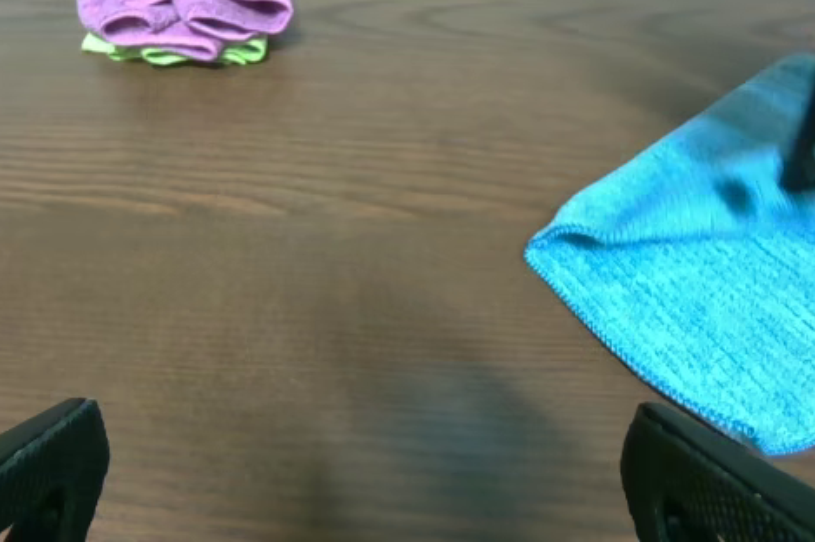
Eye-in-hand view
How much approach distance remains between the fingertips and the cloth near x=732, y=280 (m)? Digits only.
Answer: 0.180
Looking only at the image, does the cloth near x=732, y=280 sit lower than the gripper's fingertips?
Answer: no
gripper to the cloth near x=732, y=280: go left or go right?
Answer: right
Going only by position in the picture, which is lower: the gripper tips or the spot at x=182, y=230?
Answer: the gripper tips
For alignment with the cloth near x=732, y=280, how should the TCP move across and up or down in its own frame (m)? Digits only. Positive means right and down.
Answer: 0.194, 0.080
